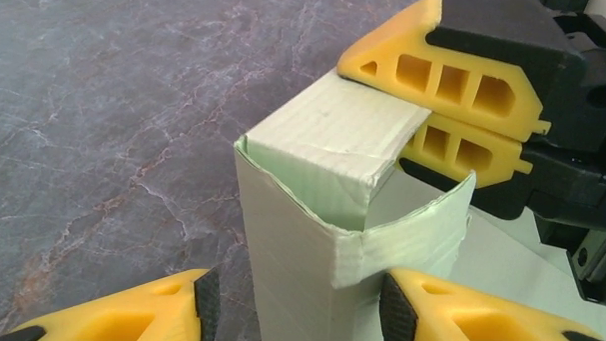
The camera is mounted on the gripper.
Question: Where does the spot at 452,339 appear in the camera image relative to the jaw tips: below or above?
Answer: The spot at 452,339 appears below the jaw tips in the camera image.

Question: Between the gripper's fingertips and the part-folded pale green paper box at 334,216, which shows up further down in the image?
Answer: The gripper's fingertips are further down in the image.

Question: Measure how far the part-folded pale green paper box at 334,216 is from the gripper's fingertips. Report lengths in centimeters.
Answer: About 1.9 centimeters from the part-folded pale green paper box at 334,216.

